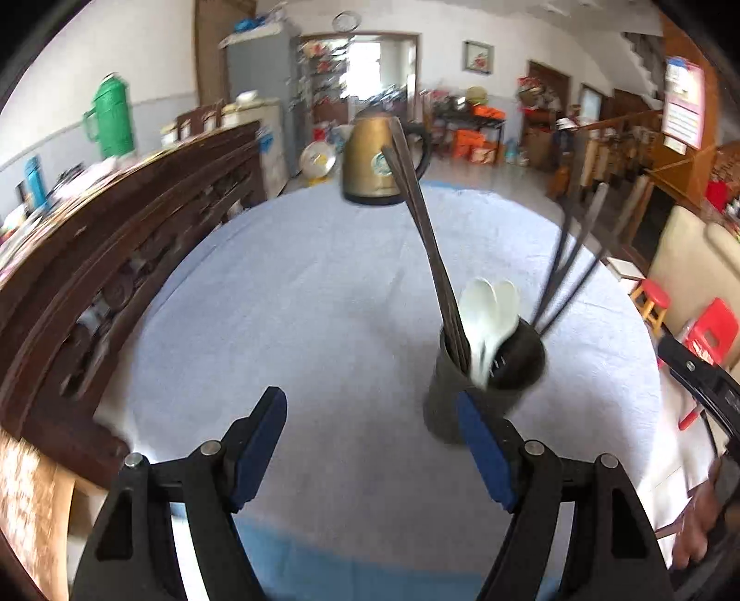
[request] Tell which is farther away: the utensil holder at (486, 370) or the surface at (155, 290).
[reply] The surface at (155, 290).
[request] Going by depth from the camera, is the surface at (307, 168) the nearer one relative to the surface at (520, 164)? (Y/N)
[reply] Y.
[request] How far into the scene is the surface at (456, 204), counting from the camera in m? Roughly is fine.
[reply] 0.6 metres.
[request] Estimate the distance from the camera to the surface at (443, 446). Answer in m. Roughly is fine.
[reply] 0.2 metres.
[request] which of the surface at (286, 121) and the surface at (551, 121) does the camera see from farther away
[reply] The surface at (551, 121).
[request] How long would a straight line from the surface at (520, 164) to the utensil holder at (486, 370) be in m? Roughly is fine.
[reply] 4.9 metres.
